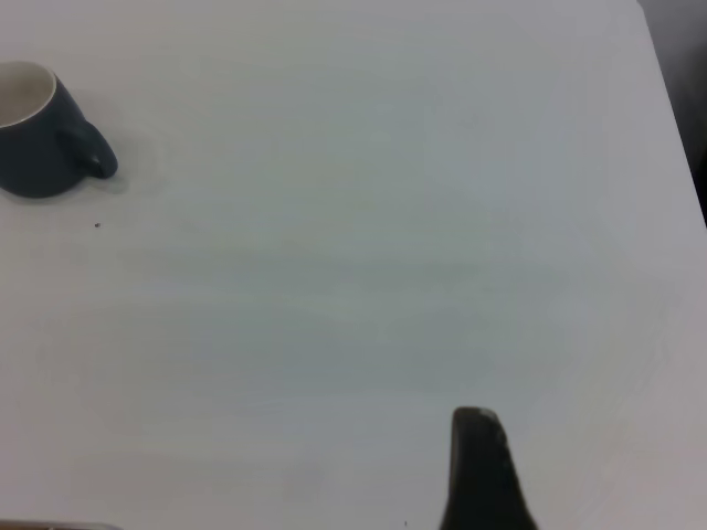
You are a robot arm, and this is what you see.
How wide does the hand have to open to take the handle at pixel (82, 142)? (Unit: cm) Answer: approx. 3.4 cm
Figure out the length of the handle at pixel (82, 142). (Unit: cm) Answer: approx. 5.4 cm
